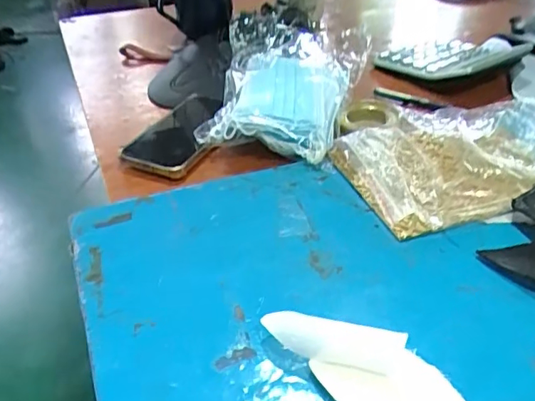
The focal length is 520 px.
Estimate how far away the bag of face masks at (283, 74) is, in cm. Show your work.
Edge pixels: (324, 13), (277, 153)
Real span: about 18.1 cm
Apparent span = sqrt((324 - 277)^2 + (153 - 13)^2) = 148 px
Depth = focal length * real span / apparent span = 520 * 18.1 / 148 = 63.6 cm
